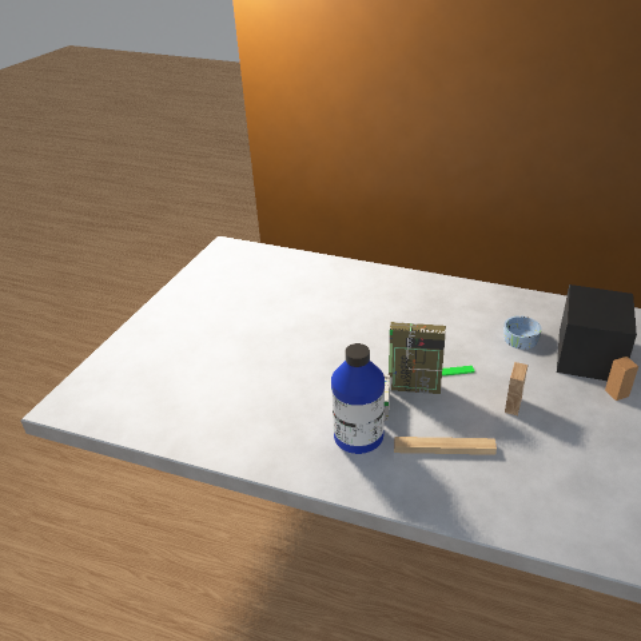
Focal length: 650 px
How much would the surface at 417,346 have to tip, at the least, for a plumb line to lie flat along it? 0°.
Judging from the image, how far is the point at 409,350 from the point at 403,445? 133 mm.
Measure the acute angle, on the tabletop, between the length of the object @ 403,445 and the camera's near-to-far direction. 83°.
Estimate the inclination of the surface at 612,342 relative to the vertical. 0°.
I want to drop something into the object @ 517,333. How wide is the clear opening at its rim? 53 mm.
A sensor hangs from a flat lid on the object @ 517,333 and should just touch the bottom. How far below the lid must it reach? 21 mm.
